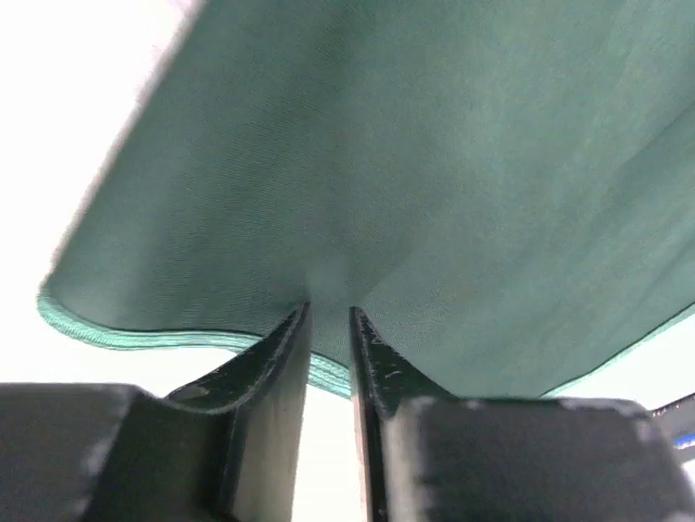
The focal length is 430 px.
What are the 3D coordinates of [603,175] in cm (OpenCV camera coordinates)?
(8.9, -3.0, 14.5)

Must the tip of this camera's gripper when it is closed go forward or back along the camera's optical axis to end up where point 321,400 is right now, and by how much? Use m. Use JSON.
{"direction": "forward", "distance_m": 0.050}

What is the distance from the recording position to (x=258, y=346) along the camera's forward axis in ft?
0.336

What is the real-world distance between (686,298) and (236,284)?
0.208m

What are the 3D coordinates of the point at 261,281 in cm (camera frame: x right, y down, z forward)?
(-2.9, 0.6, 14.4)

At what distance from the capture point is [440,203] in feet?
0.454

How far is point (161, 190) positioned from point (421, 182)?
0.076 m

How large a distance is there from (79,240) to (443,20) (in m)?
0.115

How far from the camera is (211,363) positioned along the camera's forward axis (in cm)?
16.8

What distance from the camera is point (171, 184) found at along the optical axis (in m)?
0.115

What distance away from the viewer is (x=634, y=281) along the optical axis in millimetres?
186

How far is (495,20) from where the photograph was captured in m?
0.103

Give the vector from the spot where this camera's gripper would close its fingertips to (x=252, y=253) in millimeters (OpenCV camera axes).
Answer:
(-24, -21, -13)

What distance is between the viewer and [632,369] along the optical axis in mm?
238

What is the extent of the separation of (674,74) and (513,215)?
6.0 cm

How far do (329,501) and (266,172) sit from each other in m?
0.247

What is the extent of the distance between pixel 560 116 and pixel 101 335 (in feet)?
0.543

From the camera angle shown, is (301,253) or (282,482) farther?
(301,253)

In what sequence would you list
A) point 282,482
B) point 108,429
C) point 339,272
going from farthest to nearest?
point 339,272 → point 282,482 → point 108,429

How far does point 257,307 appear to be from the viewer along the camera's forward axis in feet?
0.498

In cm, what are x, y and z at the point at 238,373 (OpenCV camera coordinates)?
(-2.2, 2.2, 8.5)

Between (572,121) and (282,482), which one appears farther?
(572,121)

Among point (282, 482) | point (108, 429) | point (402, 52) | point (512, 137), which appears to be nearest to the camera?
point (108, 429)

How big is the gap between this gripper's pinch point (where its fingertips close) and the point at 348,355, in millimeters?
38

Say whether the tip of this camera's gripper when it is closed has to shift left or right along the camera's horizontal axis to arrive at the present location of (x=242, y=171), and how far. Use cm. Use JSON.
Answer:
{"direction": "left", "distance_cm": 2.3}

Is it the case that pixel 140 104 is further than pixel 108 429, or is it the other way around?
pixel 140 104

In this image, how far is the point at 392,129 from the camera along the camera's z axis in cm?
11.8
